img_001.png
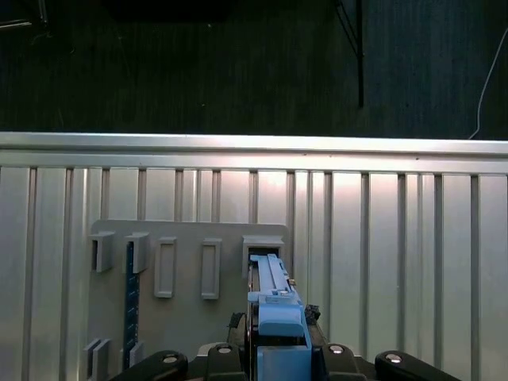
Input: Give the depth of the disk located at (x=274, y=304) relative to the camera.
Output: That's 13.4 cm.
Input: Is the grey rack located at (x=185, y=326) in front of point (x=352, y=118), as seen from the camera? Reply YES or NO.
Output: YES
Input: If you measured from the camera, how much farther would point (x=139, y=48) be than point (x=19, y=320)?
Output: I'd say 81.7 cm.
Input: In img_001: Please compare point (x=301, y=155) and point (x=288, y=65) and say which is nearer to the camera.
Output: It's point (x=301, y=155).
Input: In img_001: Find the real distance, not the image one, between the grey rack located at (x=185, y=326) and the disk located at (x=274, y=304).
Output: The distance is about 22.1 cm.
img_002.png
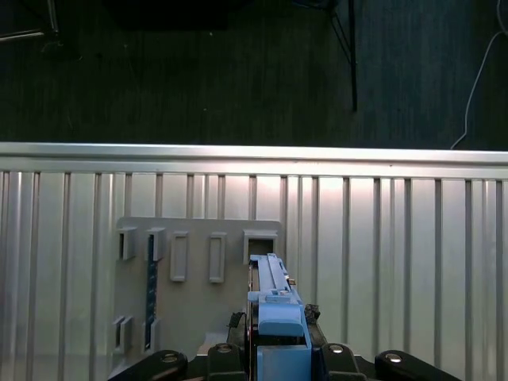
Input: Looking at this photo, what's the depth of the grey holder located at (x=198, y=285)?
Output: I'd estimate 38.4 cm.
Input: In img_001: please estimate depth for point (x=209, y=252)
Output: It's roughly 31.6 cm from the lens.
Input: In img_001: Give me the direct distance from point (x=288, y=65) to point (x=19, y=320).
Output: 108.8 cm or so.
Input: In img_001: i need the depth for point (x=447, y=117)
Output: It's roughly 116.3 cm from the lens.
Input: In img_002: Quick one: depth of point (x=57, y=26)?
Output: The camera is 111.2 cm from point (x=57, y=26).
